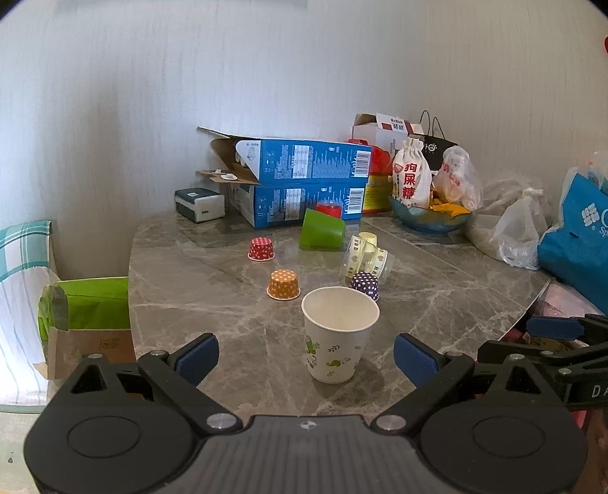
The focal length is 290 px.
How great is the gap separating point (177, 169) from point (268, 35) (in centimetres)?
50.1

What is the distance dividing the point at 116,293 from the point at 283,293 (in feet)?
1.068

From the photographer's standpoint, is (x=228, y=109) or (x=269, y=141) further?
(x=228, y=109)

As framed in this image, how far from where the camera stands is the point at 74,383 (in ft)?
0.196

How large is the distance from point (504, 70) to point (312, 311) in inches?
45.05

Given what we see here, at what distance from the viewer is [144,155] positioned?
679 millimetres

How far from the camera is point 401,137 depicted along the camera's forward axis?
946 millimetres

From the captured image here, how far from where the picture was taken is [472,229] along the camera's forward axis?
0.665 metres

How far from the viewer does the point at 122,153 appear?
2.109 feet

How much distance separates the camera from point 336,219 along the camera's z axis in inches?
22.40

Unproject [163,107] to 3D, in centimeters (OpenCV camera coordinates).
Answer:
(-38.2, -39.2, 65.6)

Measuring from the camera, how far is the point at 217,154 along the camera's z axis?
0.780 m

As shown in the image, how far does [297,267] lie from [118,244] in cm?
57.9

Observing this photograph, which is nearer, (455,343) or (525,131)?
(455,343)

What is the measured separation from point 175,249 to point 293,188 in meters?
0.296

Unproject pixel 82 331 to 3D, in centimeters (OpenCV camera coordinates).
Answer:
(-36.9, 13.1, 35.5)

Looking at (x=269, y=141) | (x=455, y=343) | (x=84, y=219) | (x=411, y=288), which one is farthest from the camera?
(x=84, y=219)

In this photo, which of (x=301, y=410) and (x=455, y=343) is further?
(x=455, y=343)

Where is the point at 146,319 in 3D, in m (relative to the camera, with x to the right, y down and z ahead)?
(-0.210, 0.092, 0.332)

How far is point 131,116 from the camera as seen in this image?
24.36 inches

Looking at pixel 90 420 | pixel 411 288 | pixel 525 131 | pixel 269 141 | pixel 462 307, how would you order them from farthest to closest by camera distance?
pixel 525 131
pixel 269 141
pixel 411 288
pixel 462 307
pixel 90 420

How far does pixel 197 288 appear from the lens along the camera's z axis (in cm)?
41.3

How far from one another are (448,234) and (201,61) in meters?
0.851
